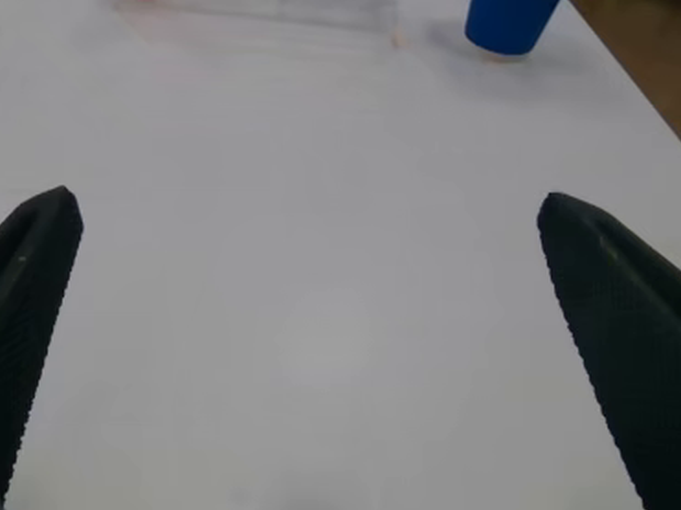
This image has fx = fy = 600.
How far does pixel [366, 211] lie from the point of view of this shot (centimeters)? 43.2 cm.
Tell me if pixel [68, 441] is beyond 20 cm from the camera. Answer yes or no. Yes.
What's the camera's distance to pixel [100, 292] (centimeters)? 33.7 cm.
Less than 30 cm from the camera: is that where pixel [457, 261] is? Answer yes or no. No.
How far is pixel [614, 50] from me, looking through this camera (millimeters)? 2407 mm.
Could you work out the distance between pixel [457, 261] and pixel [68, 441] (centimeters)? 26.4 cm.
